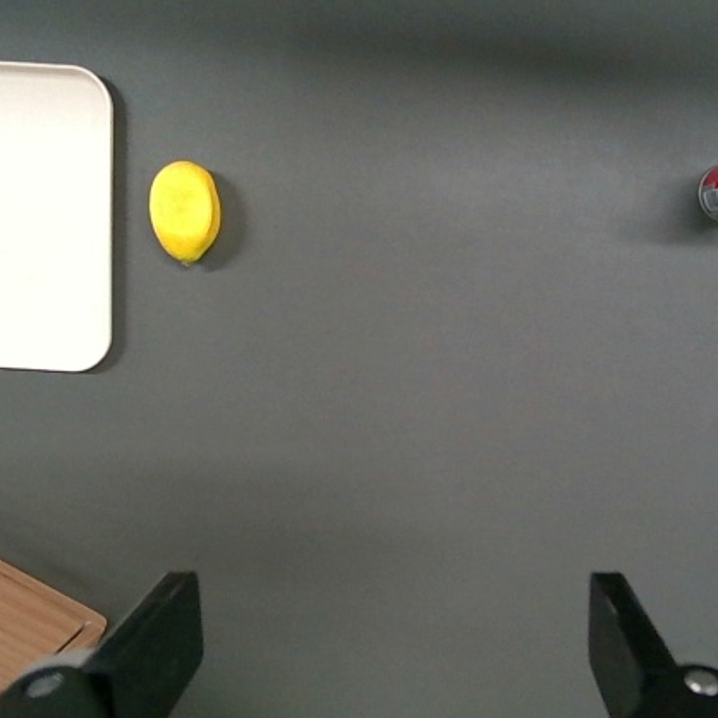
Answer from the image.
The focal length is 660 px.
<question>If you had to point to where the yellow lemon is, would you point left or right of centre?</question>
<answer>Left.</answer>
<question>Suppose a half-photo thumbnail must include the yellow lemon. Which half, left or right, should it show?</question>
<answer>Left.</answer>
